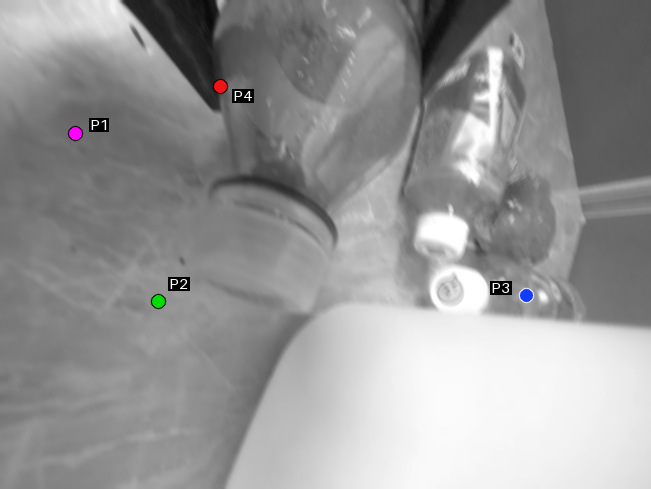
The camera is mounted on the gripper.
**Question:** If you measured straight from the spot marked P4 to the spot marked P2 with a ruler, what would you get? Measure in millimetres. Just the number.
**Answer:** 77

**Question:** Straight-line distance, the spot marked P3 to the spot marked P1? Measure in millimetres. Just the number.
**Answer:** 281

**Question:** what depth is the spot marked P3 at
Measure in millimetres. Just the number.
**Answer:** 217

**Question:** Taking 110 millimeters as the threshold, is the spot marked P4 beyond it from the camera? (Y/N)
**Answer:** N

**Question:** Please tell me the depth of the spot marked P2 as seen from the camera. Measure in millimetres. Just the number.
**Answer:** 104

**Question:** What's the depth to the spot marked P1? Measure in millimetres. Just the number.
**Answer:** 91

